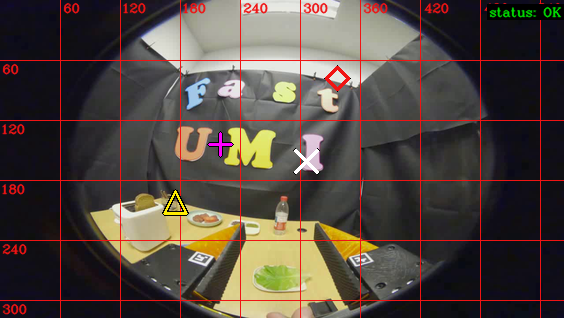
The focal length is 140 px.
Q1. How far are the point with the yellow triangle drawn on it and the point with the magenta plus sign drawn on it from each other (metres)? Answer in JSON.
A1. {"value_m": 0.591}

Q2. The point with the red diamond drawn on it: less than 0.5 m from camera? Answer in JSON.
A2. {"value": false}

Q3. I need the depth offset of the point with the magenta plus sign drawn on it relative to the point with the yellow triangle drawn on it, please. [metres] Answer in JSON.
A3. {"value_m": 0.337}

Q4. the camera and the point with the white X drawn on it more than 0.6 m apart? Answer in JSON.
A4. {"value": true}

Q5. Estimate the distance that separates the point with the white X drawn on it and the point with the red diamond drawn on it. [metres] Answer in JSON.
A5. {"value_m": 1.013}

